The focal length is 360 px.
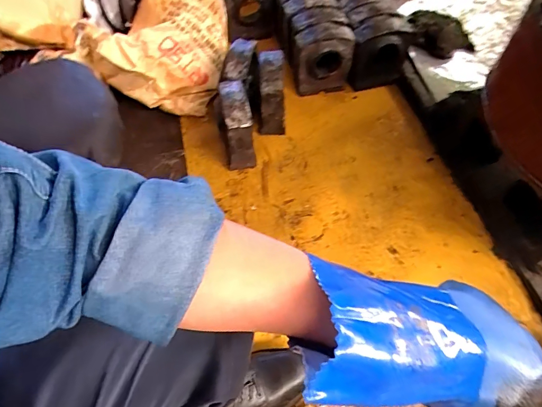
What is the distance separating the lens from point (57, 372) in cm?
28.8

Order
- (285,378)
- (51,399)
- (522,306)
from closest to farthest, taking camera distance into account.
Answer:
(51,399), (285,378), (522,306)

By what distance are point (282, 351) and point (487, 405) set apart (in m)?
0.464

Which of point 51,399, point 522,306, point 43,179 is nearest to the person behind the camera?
point 43,179

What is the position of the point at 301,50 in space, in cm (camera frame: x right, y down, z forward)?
(7.7, -38.2, 91.0)

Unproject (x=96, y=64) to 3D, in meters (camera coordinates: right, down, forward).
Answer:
(-0.492, -0.390, 1.026)

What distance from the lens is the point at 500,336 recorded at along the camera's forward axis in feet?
0.798

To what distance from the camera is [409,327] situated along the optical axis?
0.716 feet

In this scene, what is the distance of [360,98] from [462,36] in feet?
1.135

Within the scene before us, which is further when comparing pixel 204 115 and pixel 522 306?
pixel 204 115

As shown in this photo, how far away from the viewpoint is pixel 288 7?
95.0cm

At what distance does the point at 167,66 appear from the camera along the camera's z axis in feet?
3.225

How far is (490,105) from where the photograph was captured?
713mm

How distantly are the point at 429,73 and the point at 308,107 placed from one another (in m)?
0.338

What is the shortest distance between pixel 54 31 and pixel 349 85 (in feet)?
2.653

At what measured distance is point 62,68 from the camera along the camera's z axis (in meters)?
0.735

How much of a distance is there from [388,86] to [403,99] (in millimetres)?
61

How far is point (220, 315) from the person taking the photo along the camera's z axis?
24.0cm

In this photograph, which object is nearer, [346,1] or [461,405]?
[461,405]

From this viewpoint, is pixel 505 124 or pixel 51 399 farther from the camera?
pixel 505 124

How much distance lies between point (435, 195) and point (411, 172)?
0.079 metres

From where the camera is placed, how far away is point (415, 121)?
3.166 feet

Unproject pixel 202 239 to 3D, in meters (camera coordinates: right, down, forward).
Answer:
(-0.043, 0.023, 0.232)
